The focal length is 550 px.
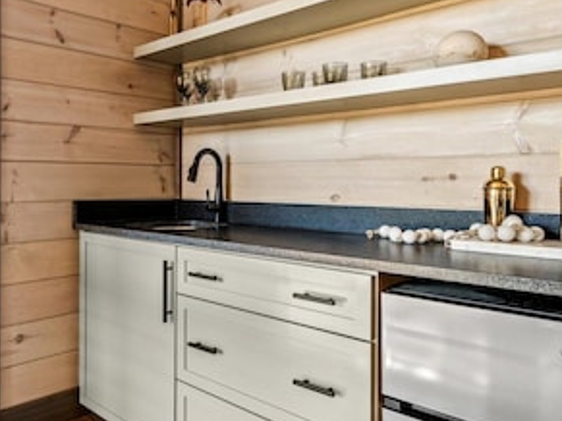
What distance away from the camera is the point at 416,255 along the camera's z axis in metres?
1.58

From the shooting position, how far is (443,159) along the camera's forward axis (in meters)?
2.00

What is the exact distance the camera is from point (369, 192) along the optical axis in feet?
7.13

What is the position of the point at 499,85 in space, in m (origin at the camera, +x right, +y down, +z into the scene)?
(0.62, -0.37, 1.75)

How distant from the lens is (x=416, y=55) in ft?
6.72

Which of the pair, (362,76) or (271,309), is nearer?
(271,309)

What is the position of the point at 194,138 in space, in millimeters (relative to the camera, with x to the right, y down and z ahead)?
(-453, -371, 2774)

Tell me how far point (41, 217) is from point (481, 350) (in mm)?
1758

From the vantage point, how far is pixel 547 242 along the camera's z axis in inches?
66.0

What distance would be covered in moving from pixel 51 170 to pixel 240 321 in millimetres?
1138

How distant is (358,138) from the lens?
86.7 inches

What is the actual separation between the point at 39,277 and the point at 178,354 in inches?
30.7

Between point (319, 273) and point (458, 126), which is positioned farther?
point (458, 126)

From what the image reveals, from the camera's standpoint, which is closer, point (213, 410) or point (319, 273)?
point (319, 273)

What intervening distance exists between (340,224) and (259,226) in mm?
379

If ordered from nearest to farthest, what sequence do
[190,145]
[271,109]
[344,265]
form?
[344,265]
[271,109]
[190,145]

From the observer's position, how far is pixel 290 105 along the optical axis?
2.07 meters

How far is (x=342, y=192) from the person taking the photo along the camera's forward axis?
7.37ft

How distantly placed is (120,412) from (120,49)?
1636 millimetres

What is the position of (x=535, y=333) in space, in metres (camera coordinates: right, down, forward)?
(0.49, 0.24, 1.24)

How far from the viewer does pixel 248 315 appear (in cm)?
174

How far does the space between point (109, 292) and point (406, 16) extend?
1563 millimetres

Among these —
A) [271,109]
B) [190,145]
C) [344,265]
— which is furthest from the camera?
[190,145]
